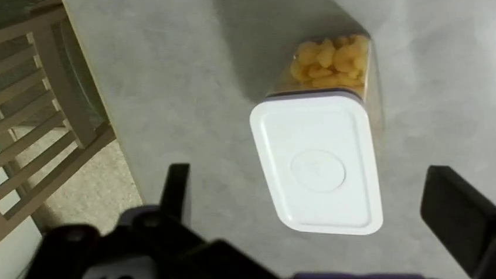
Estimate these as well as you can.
Input: What does the round button measure across? Round it.
Output: 2in
Input: How wide must the gripper open to fit around the white lid? Round it.
Output: 4in
Input: Depth estimate for the round button, please. Round it.
Output: 16in
